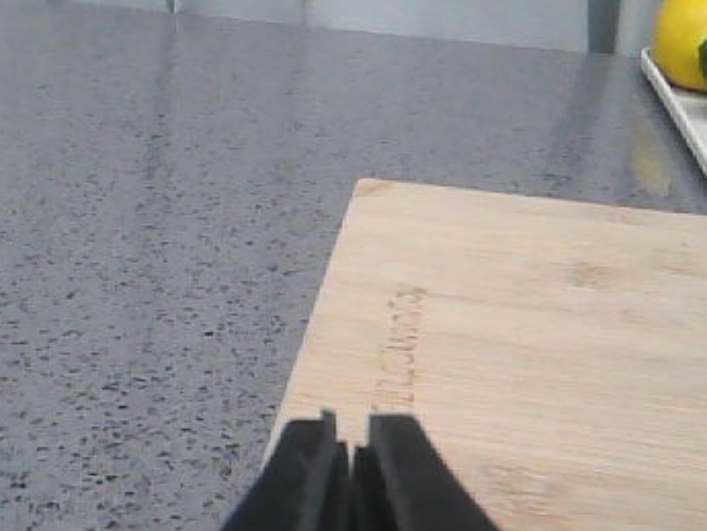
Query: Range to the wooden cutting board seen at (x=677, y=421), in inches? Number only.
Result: 10
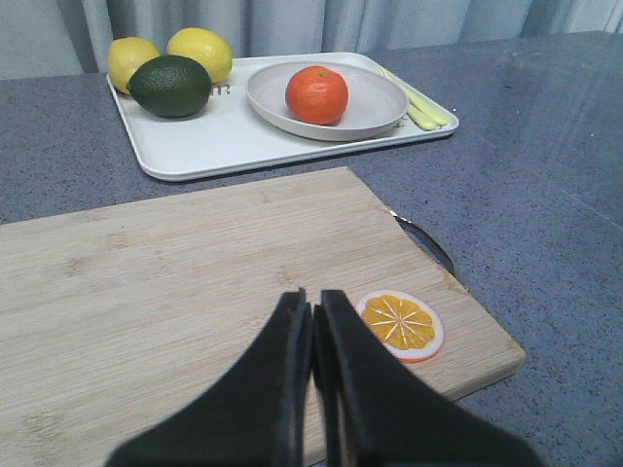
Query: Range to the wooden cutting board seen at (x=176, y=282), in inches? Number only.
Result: 13
